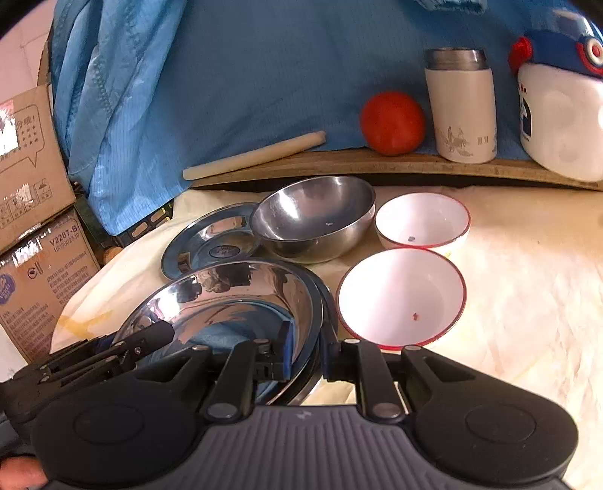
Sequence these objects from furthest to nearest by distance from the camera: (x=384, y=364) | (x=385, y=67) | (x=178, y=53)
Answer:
(x=178, y=53), (x=385, y=67), (x=384, y=364)

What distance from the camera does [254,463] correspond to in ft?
0.13

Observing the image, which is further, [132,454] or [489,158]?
[489,158]

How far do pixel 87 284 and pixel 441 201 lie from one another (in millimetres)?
469

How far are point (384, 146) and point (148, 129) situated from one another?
34.3cm

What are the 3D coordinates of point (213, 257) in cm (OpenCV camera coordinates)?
(-11.4, -0.4, 33.5)

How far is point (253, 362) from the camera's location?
8.1 cm

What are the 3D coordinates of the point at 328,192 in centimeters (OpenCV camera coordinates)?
(2.5, -7.5, 29.8)

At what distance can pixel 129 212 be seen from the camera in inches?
15.37

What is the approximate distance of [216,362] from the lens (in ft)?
0.28

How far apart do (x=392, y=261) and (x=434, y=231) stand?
0.08 metres

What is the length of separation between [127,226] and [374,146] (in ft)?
1.27

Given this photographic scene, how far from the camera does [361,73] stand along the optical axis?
253mm

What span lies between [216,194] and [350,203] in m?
0.26

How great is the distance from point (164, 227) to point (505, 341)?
47.5cm

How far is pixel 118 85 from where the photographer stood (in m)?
0.22

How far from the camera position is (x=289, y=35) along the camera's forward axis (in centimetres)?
26.0

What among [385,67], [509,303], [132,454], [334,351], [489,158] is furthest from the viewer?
[385,67]

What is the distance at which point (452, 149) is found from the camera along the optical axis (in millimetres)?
219

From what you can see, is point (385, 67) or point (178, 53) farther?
point (178, 53)

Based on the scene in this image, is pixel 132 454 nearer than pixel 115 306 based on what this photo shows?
Yes

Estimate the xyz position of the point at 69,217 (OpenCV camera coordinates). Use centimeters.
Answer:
(-36.0, -6.7, 31.0)

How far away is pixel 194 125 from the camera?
1.231 ft
